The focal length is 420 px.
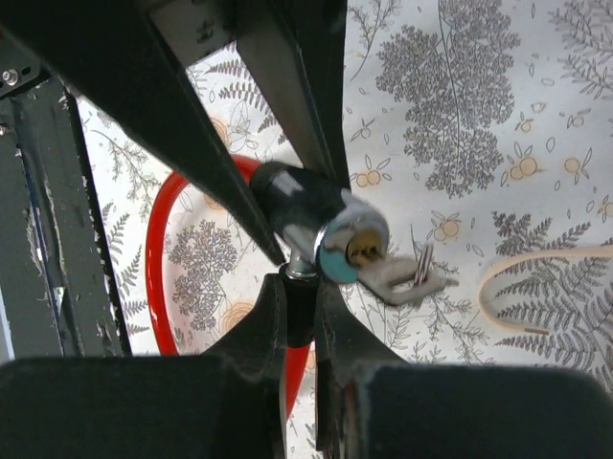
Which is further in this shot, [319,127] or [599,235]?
[599,235]

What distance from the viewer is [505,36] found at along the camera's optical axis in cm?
26.1

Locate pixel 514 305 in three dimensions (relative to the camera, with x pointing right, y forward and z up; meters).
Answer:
(0.130, 0.257, -0.048)

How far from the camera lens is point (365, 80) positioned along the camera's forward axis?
0.29 metres

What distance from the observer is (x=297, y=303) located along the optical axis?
0.368 ft

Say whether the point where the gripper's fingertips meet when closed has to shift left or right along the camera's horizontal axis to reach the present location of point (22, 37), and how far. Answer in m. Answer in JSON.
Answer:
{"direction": "left", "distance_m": 0.045}

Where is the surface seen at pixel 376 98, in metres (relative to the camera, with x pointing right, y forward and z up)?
(0.048, 0.285, 0.090)

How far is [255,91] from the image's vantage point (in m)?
0.31

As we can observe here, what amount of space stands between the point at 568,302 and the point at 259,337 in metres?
0.23

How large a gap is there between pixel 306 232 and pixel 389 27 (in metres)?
0.23

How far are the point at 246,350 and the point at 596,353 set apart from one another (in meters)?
0.25

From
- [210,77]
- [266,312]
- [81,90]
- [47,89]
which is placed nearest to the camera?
[81,90]

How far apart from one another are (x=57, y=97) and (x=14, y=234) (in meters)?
0.13

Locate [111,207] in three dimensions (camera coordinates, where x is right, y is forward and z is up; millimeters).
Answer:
(-166, 351, 19)

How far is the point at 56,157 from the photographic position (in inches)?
14.55

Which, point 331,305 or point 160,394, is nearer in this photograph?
point 160,394

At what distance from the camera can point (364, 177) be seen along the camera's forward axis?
286 mm

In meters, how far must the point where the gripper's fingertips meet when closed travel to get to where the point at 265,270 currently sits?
0.16

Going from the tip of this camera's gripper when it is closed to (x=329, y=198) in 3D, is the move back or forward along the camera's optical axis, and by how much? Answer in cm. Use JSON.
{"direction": "back", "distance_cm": 3.2}

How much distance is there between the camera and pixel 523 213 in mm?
256

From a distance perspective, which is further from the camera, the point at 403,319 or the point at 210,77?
the point at 210,77

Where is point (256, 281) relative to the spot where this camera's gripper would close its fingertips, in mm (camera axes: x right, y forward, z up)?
(-37, 161, -19)

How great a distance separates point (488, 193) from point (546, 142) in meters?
0.04

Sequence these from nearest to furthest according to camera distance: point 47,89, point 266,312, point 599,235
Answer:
point 266,312, point 599,235, point 47,89

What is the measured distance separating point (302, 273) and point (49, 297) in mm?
330

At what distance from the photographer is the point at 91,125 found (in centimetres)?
35.9

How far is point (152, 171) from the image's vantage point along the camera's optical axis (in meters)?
0.34
